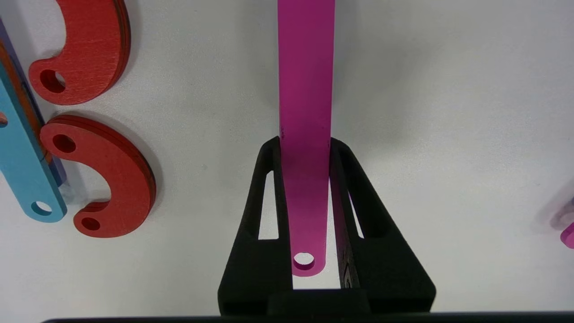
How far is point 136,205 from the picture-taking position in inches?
5.95

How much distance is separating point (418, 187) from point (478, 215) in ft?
0.146

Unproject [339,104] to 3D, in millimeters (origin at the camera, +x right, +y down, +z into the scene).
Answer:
(25, -25, 131)

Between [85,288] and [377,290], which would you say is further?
[85,288]

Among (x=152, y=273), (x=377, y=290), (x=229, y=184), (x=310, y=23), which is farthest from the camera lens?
(x=152, y=273)

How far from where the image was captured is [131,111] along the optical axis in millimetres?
133

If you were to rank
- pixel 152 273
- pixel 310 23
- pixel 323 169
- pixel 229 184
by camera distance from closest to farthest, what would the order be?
pixel 310 23, pixel 323 169, pixel 229 184, pixel 152 273

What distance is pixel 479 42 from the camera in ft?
0.384

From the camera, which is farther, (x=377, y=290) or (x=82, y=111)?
(x=82, y=111)

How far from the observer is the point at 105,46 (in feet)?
0.363

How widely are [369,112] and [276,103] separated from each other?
43 millimetres

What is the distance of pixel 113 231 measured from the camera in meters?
0.161

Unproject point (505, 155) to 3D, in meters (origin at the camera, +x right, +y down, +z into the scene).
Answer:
(0.111, -0.002, 0.144)

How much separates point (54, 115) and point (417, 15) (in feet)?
0.539

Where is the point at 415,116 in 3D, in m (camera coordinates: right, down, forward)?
(0.061, -0.020, 0.134)

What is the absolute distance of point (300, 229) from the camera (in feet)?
0.416

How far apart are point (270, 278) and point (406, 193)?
0.367 ft

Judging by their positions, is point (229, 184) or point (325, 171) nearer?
point (325, 171)

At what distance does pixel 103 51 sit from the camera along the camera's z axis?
112mm

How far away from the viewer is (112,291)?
0.202 metres

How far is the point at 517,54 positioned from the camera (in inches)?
4.69

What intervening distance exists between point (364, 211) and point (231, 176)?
0.079 metres

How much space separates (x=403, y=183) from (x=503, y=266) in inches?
4.06
